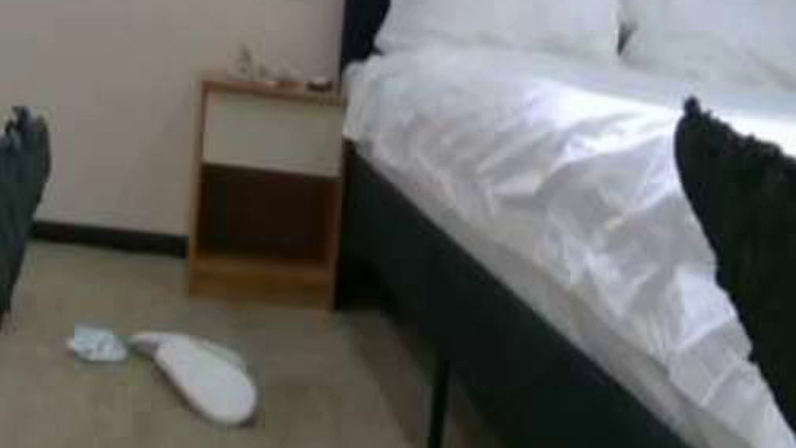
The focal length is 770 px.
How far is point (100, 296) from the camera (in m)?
1.934
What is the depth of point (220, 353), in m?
1.654
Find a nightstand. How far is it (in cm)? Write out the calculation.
Location: (264, 242)
Edges: (195, 183), (340, 195)
Size in pixels = √((340 − 195)² + (195 − 183)²) = 145 px
Actual size ≈ 39.6 cm
Distance from the camera = focal length × actual size ÷ size in pixels = 770 × 39.6 ÷ 145 = 210.3 cm
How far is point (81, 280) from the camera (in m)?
2.024
